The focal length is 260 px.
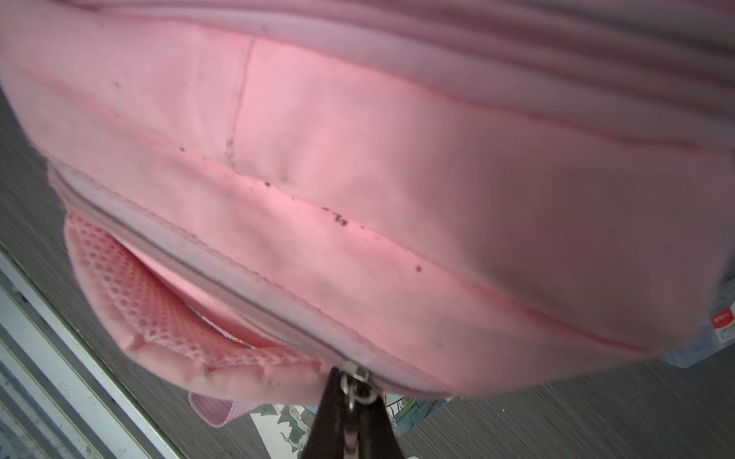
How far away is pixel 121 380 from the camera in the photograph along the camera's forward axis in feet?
0.795

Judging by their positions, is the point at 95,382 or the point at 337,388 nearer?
the point at 337,388

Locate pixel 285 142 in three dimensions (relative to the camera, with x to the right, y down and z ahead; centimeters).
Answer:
(-1.6, -2.0, 6.2)

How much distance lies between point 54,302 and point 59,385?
0.235ft

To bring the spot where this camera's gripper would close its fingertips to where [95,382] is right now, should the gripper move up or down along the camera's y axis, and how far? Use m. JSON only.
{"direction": "down", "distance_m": 0.082}

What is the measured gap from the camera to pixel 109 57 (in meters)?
0.066

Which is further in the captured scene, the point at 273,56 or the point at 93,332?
the point at 93,332

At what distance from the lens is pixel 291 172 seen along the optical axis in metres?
0.064

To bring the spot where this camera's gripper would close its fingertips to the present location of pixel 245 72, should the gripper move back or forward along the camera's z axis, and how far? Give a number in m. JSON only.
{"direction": "back", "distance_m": 0.035}

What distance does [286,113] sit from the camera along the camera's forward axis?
0.060m

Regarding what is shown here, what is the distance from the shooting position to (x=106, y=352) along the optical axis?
24.3 cm

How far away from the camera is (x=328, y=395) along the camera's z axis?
7.3 cm

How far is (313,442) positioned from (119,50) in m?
0.103

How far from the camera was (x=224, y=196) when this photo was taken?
7.0 centimetres

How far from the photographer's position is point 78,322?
9.62 inches

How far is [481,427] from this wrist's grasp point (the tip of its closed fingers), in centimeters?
23.8

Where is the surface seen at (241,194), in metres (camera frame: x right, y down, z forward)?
(-0.029, -0.009, 0.069)

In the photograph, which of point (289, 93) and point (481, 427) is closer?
point (289, 93)

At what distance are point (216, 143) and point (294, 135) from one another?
0.021 m

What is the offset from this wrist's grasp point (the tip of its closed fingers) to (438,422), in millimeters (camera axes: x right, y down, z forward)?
(85, 123, 155)

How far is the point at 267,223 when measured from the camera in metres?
0.069

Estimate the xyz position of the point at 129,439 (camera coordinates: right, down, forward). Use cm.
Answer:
(-20.5, 18.0, 23.8)

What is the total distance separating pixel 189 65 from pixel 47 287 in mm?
322

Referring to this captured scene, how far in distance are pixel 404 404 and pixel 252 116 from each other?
0.271m

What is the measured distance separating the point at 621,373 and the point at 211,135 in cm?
39.4
